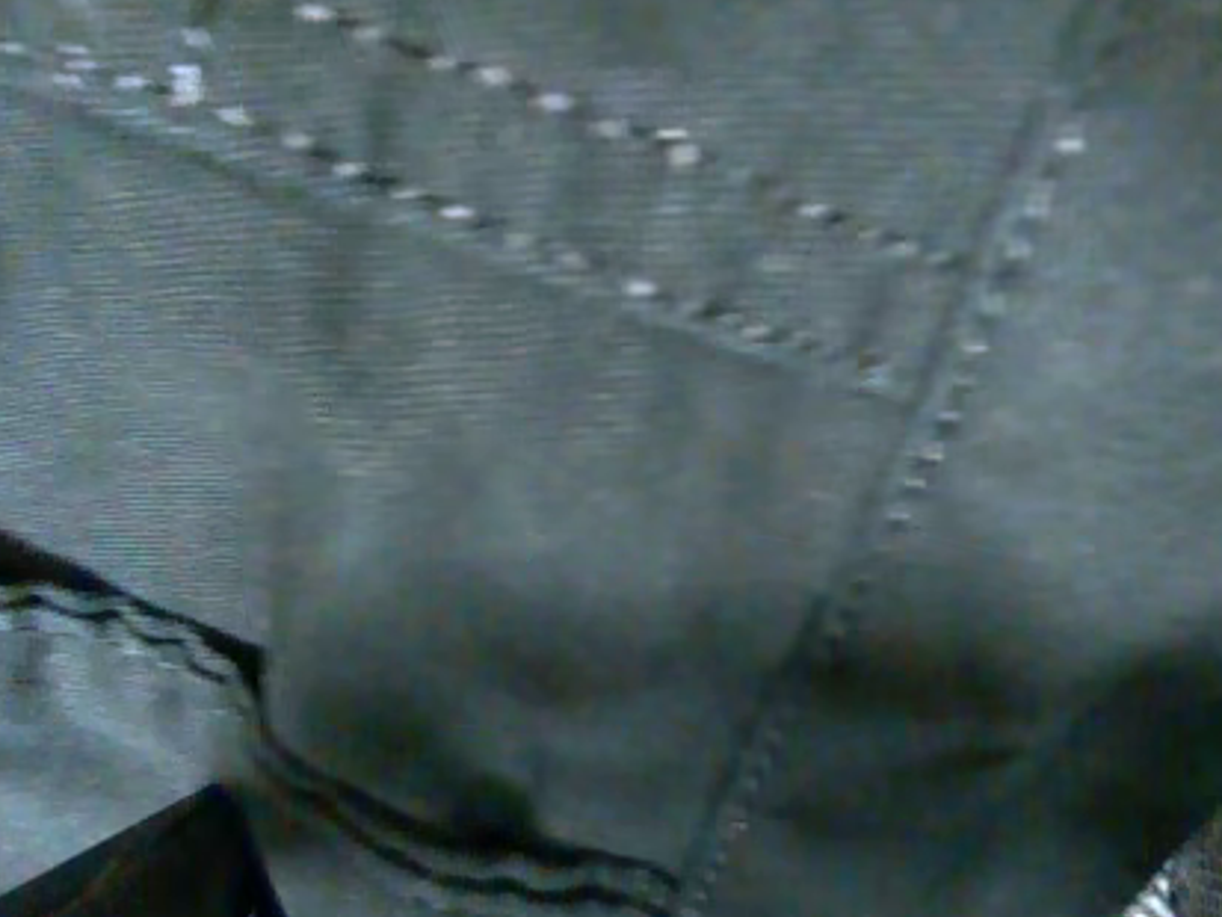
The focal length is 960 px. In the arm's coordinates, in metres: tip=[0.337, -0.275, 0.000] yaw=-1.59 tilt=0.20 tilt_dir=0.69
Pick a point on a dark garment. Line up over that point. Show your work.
Dark garment: at (705, 436)
Spot straight below the gripper: (708, 841)
Offset right in the image ≈ 0.000 m
Offset up in the image ≈ 0.042 m
Image right, in the arm's axes = (cos(yaw), sin(yaw)) = (cos(-1.59), sin(-1.59)) = (-0.019, -1.000)
Image up, in the arm's axes = (-sin(yaw), cos(yaw)) = (1.000, -0.019)
Move = offset right · image right + offset up · image up = 0.000 · (-0.019, -1.000) + 0.042 · (1.000, -0.019) = (0.042, -0.001) m
New position = tip + move = (0.337, -0.275) + (0.042, -0.001) = (0.379, -0.276) m
Length of the move = √(0.042² + (-0.001)²) = 0.042 m
Lined up before moving (within 0.02 m)? 0.042 ≥ 0.02, so no
